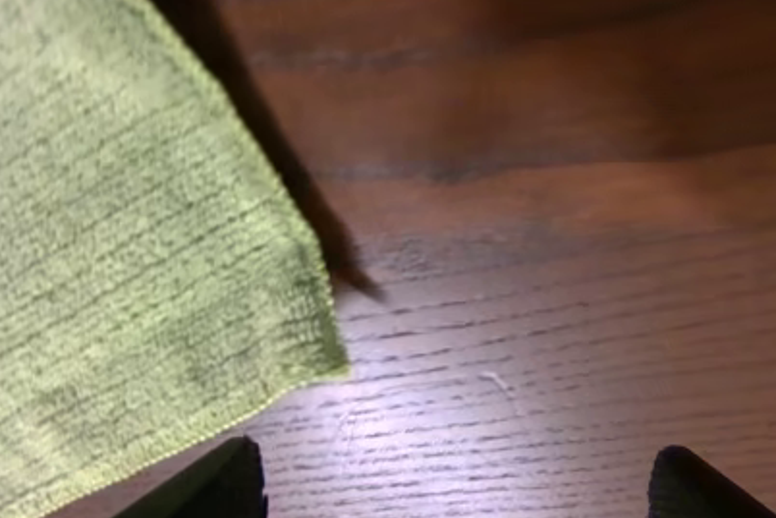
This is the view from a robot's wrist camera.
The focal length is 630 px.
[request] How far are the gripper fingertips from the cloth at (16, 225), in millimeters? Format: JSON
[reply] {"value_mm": 124}
